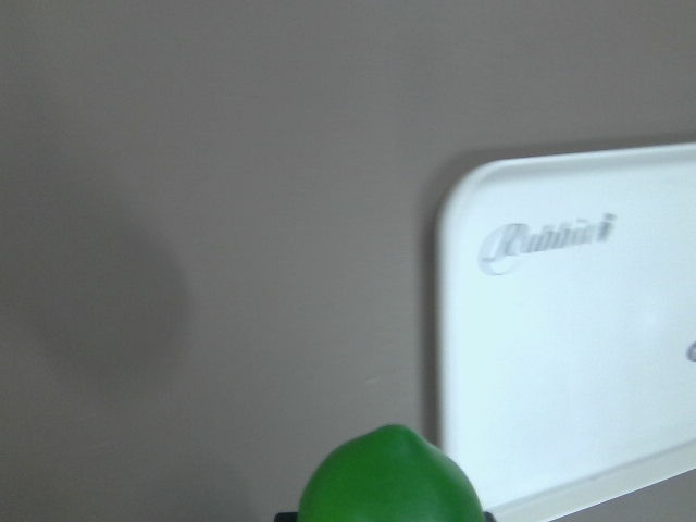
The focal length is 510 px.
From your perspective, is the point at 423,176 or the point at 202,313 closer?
the point at 202,313

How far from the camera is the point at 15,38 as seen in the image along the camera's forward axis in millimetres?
187

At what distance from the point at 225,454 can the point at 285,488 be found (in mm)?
38

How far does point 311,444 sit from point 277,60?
7.27 inches

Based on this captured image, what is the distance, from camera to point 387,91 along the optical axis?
239 millimetres

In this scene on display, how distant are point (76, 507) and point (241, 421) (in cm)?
8.0

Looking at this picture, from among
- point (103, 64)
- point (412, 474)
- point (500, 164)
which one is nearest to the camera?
point (412, 474)

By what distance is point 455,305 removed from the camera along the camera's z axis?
10.61 inches

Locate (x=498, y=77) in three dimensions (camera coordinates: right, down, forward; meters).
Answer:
(0.076, -0.094, 0.256)

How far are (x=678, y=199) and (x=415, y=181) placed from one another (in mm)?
178

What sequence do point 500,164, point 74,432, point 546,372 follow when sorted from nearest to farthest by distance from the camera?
point 74,432, point 500,164, point 546,372

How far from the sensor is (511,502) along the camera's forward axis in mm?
306

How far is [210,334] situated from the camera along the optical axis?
9.11 inches

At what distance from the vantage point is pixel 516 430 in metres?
0.299

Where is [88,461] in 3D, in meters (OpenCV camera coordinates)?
(-0.115, 0.088, 0.223)

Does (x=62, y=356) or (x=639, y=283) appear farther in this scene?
(x=639, y=283)

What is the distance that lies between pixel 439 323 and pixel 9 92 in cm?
21.6

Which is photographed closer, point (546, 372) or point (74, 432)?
point (74, 432)

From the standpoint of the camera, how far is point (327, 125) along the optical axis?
0.232 m

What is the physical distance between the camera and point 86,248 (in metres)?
0.208

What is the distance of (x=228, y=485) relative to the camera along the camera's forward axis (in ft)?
0.810

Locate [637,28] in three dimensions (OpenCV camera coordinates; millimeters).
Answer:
(161, -131, 279)

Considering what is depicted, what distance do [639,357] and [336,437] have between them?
0.668 ft
